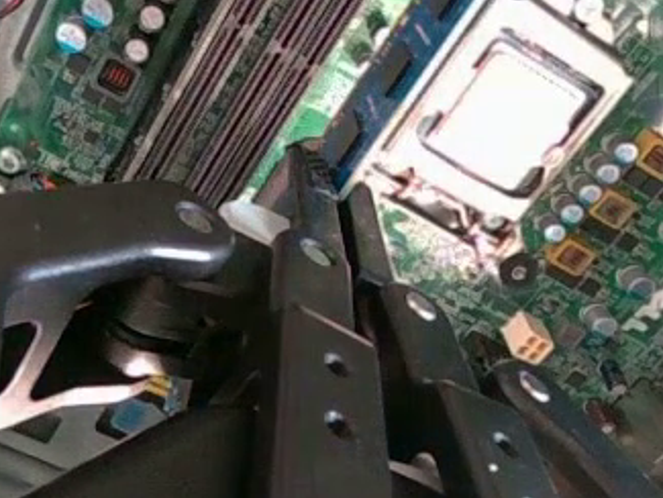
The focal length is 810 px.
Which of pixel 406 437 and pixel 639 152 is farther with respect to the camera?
pixel 639 152

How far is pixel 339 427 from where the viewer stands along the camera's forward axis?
0.290ft

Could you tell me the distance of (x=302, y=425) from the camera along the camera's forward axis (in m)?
0.084

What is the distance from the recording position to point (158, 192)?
0.116 m

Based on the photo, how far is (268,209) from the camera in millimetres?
145

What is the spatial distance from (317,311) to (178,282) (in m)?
0.020

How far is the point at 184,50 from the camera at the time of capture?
0.203 metres

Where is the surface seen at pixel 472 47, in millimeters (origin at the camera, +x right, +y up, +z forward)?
(36, 52, 212)

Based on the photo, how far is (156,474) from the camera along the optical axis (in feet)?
0.253

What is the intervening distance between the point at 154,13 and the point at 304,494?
0.149 metres

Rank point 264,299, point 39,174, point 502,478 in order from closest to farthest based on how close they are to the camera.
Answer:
point 502,478, point 264,299, point 39,174

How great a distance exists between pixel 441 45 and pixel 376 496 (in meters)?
0.101

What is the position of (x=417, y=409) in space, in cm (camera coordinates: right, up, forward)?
(1.1, -2.1, 10.7)

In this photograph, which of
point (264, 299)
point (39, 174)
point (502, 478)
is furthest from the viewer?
point (39, 174)

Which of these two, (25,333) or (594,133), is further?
(594,133)

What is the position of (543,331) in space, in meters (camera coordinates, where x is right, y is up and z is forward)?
(0.065, -0.026, 0.257)

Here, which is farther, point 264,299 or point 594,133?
point 594,133

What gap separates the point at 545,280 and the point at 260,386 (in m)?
0.179

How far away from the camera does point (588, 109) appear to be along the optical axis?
224 millimetres

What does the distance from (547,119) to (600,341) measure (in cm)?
8.5

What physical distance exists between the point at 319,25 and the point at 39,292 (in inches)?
5.27

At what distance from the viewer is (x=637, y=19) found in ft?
0.715

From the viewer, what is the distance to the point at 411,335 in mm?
123
